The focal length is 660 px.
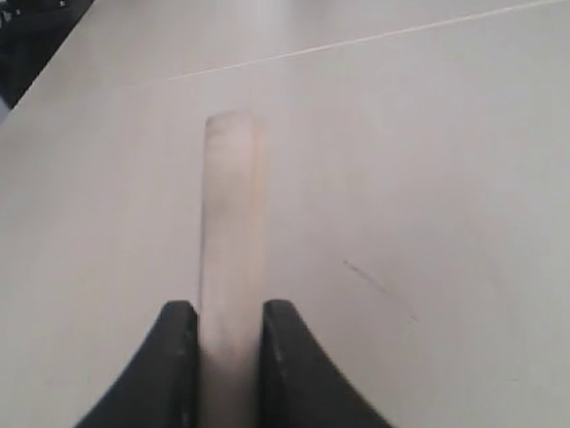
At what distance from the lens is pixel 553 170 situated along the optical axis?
1.483ft

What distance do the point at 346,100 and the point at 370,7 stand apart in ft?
0.791

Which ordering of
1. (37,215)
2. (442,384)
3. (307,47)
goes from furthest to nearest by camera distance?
(307,47), (37,215), (442,384)

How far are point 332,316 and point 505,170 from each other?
0.170 metres

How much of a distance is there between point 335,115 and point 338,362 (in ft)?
0.904

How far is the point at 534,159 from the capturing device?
46.7cm

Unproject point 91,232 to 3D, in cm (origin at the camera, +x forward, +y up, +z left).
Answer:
(49.0, -1.4, 14.5)

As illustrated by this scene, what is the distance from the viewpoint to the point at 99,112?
67.5 centimetres

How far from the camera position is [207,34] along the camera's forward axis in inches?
32.28

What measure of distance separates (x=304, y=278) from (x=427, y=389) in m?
0.105

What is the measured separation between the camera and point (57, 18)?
1.000m

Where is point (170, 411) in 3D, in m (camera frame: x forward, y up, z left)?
(0.082, -0.024, 0.014)

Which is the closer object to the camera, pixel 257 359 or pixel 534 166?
pixel 257 359

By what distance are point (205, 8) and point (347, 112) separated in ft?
1.394

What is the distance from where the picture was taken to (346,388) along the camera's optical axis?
0.091 metres

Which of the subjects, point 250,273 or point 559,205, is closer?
point 250,273

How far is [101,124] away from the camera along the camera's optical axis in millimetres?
647

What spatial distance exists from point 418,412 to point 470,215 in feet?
0.501

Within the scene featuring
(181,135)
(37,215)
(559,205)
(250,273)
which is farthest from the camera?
(181,135)

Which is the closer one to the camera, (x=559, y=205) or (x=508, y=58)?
(x=559, y=205)

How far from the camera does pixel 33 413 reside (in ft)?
1.165

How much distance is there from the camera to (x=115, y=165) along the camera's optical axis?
572 millimetres

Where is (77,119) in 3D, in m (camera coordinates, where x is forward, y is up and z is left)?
(0.672, 0.098, 0.215)
